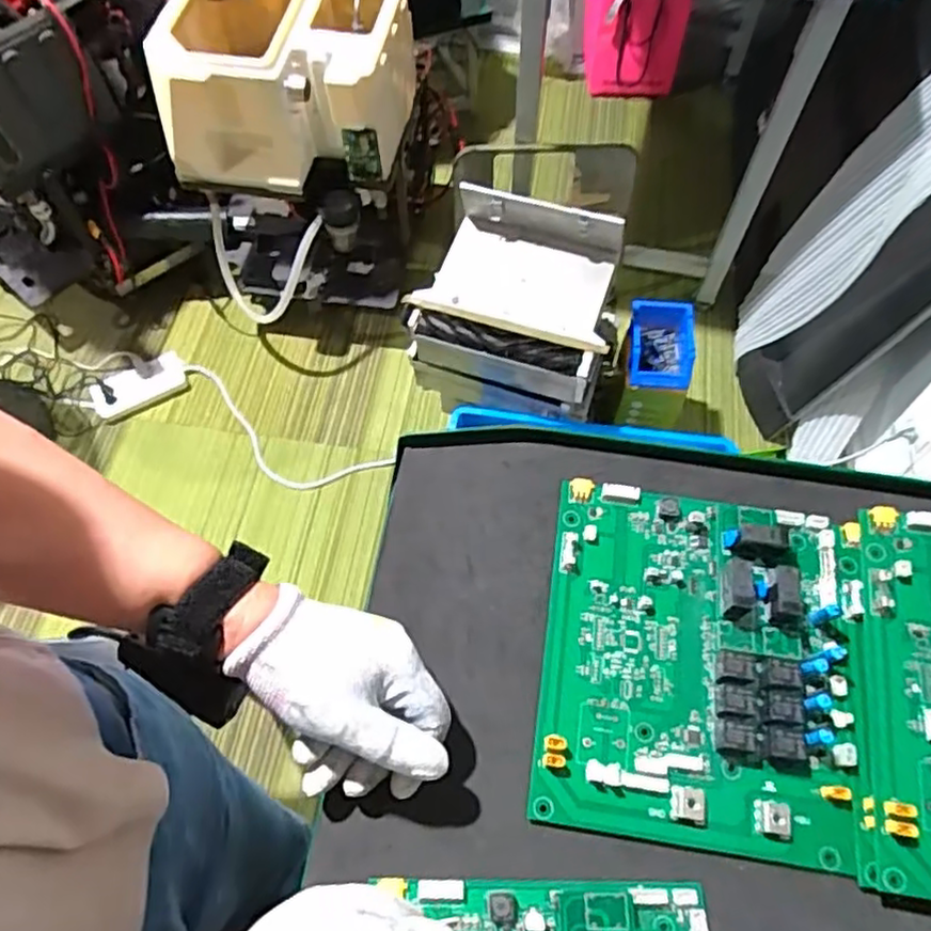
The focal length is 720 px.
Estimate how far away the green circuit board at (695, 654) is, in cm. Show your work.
Edge pixels: (695, 498), (695, 849)
Physical size: about 20.3 cm
Size in pixels = 849 - 498 = 351 px
Distance = focal length * physical size / size in pixels = 720 * 20.3 / 351 = 41.6 cm
